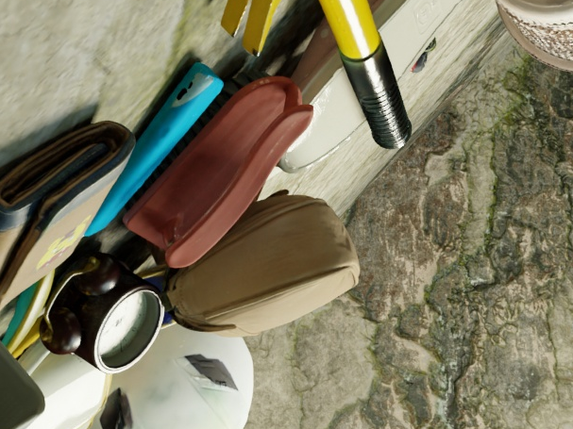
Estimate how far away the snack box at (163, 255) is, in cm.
71.3
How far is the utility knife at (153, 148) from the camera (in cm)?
54.8
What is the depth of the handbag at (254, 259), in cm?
70.5
